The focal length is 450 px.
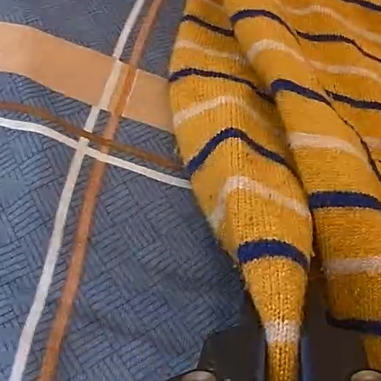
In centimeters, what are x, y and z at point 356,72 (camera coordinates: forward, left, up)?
(20.2, -8.0, 5.9)

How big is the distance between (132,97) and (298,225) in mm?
81

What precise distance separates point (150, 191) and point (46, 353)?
6.3cm

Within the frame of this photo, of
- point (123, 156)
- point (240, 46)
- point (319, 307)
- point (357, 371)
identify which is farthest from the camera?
point (240, 46)

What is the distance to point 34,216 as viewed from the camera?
13.4 cm

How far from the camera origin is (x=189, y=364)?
0.405 ft

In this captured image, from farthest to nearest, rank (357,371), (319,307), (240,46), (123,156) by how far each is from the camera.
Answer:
(240,46) → (123,156) → (319,307) → (357,371)

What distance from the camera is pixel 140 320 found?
12.6 centimetres

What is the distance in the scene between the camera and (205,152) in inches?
5.74

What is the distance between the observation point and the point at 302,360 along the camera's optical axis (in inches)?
3.48

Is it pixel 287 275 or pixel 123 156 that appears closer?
pixel 287 275

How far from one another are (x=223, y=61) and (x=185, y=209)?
0.063m

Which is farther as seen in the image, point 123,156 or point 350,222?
point 123,156

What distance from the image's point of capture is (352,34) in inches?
8.60

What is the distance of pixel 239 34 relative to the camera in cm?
17.0

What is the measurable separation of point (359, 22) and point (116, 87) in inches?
5.78

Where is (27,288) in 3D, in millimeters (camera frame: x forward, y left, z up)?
(122, 49, -28)

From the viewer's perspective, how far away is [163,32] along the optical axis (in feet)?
0.622

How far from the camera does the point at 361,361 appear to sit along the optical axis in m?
0.083

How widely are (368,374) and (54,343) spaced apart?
0.083 m

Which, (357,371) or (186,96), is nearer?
(357,371)

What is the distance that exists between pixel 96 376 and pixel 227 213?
6.0cm

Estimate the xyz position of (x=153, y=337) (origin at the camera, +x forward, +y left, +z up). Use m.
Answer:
(0.125, 0.012, -0.042)
